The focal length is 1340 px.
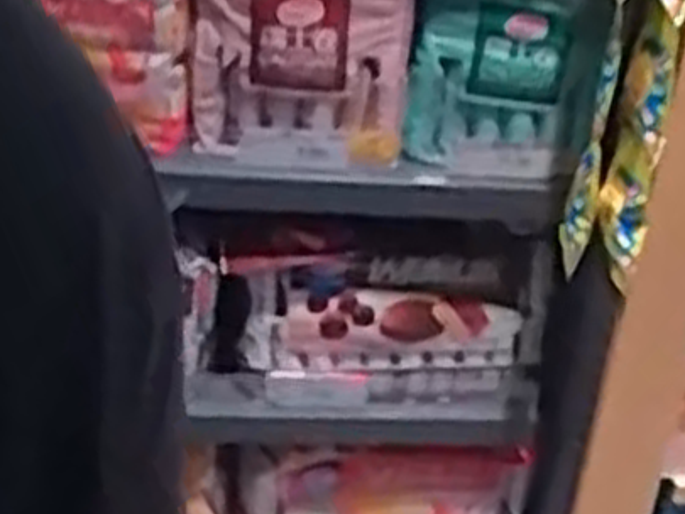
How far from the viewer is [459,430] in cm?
134.3

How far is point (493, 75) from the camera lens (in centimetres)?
114.5

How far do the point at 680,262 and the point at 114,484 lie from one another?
0.931 metres

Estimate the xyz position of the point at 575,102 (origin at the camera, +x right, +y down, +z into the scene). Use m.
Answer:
(0.195, -0.130, 1.110)

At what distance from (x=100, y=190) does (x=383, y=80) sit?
0.862 metres

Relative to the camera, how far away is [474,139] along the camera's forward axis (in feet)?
3.815

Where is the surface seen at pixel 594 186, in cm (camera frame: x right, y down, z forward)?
(21.0, -5.9, 110.6)

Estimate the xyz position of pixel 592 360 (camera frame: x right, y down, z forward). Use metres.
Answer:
(0.226, 0.094, 1.196)

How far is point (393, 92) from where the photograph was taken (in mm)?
1142

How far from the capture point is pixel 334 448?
52.53 inches

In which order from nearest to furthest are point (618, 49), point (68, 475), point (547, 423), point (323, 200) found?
point (68, 475), point (618, 49), point (323, 200), point (547, 423)

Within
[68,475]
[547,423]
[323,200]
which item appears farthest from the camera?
[547,423]

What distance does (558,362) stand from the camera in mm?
1267

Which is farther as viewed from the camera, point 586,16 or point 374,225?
point 374,225

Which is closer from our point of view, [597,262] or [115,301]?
[115,301]

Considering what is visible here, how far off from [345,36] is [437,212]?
200 mm

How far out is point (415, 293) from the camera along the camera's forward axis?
4.121 ft

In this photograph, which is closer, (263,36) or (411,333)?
(263,36)

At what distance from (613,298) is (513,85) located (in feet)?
0.664

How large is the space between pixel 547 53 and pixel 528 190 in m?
0.132

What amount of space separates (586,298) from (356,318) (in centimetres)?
23.5

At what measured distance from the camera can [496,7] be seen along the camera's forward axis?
110.8cm

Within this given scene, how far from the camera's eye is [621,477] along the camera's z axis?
4.199ft
